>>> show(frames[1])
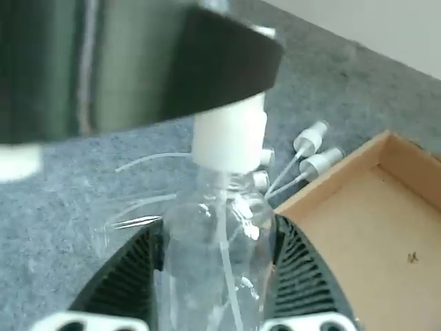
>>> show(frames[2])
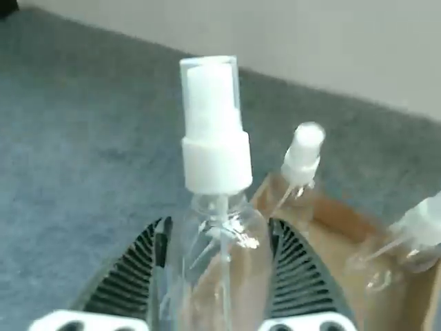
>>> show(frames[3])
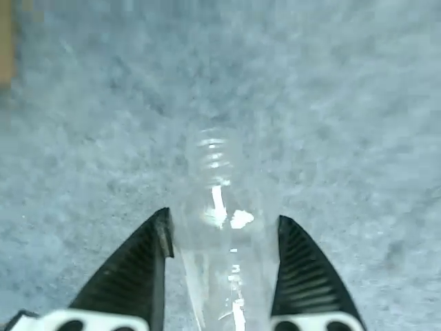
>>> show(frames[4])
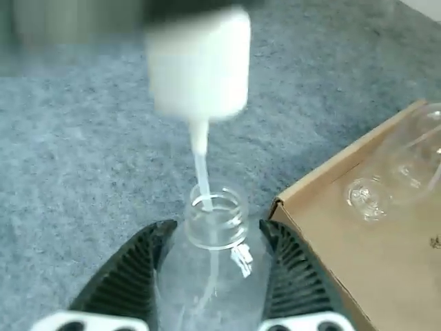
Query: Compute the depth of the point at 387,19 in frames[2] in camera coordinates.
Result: Approximately 31.0 cm.
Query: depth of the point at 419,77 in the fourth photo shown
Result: That's 31.4 cm.
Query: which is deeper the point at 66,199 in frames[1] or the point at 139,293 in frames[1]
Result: That's the point at 66,199 in frames[1].
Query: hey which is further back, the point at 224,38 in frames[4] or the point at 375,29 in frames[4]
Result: The point at 375,29 in frames[4] is the more distant one.
